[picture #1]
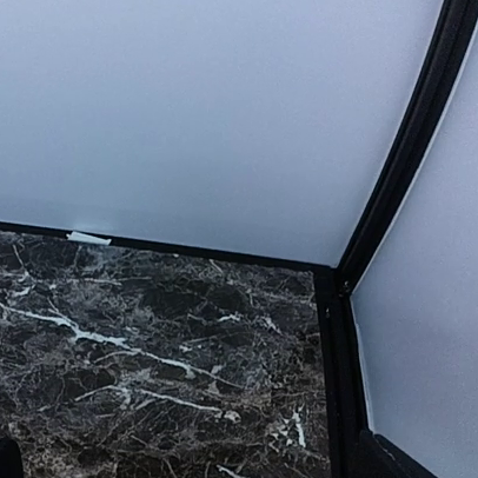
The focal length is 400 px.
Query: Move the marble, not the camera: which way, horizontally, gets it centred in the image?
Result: Right.
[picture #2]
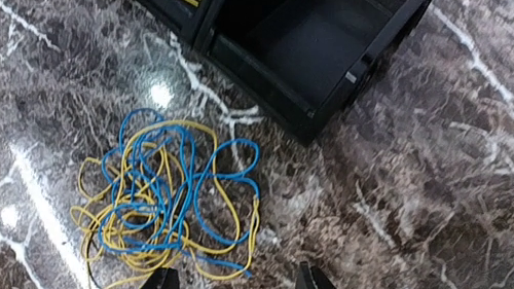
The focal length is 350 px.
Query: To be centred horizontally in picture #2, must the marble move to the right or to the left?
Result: Left.
